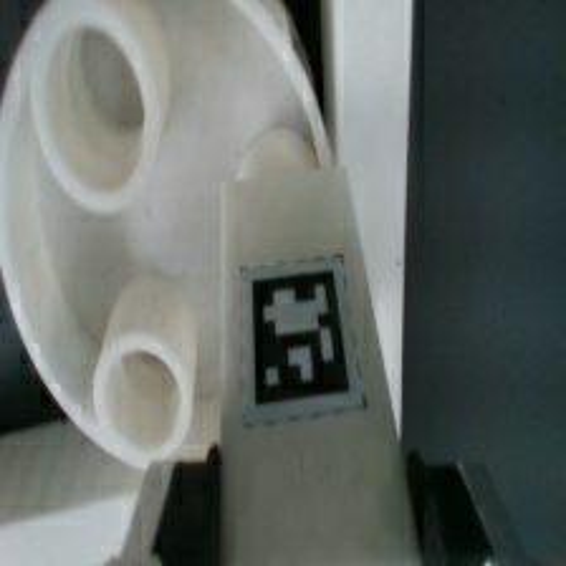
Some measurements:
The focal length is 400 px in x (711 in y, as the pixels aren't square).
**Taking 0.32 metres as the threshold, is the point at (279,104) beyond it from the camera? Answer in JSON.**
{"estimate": false}

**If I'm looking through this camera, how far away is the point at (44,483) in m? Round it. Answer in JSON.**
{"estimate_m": 0.17}

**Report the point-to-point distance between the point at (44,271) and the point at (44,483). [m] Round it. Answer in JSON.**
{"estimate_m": 0.06}

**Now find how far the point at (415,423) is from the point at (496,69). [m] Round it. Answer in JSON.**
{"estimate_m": 0.10}

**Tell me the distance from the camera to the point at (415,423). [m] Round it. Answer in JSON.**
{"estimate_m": 0.19}

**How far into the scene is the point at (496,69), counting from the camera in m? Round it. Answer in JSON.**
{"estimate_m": 0.15}

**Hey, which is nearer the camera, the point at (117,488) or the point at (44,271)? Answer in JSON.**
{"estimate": "point at (44,271)"}

